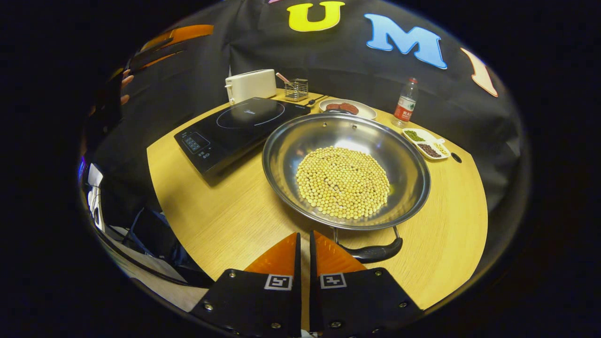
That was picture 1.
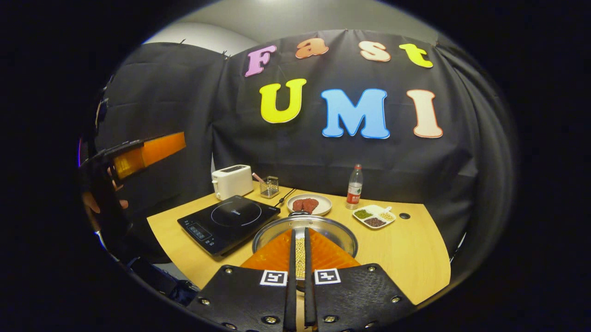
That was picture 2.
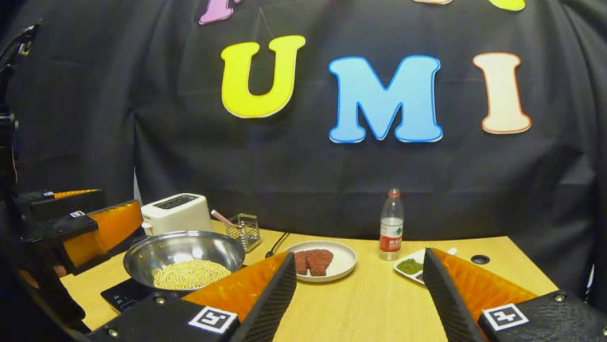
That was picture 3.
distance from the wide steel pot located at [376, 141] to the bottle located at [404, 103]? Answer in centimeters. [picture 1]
Around 28.3cm.

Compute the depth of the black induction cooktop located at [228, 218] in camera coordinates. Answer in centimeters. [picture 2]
I'd estimate 45.2cm.

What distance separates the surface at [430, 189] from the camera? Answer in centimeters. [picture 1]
15.2cm from the camera.

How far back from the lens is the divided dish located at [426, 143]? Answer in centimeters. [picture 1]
Around 35.2cm.

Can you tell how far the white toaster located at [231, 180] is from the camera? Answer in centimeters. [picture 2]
I'd say 67.8cm.

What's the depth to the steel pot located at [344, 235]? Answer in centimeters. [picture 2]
38.5cm.

